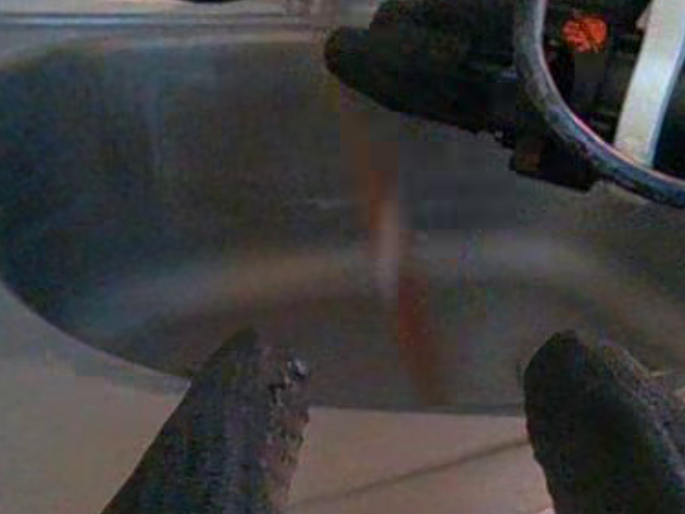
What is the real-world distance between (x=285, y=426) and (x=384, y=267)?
463 millimetres

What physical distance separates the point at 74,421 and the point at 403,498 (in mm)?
62

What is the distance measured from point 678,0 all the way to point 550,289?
403 mm

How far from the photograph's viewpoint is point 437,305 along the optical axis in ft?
1.78

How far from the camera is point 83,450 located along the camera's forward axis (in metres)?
0.13

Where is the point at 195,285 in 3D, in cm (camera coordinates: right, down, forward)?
(-9.6, 1.9, 48.5)

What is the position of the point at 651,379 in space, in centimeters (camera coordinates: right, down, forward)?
(3.6, 1.4, 8.5)

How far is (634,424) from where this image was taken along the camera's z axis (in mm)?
76

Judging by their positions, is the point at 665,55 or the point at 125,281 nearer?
the point at 665,55

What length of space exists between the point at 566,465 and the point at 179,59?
396 mm

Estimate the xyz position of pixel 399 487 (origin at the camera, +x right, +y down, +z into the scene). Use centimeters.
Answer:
(1.0, 4.0, 12.5)

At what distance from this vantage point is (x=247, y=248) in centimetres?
50.5

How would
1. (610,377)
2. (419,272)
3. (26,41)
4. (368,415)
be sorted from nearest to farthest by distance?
(610,377) < (368,415) < (26,41) < (419,272)

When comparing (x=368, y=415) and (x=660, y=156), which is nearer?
(x=368, y=415)

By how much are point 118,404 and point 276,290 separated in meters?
0.37

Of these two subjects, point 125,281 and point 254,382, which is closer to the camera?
point 254,382

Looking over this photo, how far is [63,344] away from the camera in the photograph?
0.521 ft

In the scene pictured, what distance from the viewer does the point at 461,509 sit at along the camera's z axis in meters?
0.12

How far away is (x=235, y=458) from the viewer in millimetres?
74

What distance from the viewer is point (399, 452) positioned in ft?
0.44

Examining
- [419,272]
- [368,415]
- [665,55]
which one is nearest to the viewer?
[368,415]

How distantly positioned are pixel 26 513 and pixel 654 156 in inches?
6.99

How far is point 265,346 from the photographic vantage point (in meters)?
0.10
